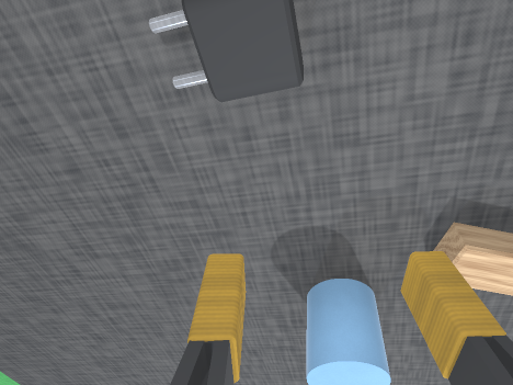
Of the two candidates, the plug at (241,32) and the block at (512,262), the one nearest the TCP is the plug.
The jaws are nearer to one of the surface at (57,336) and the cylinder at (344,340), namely the cylinder at (344,340).
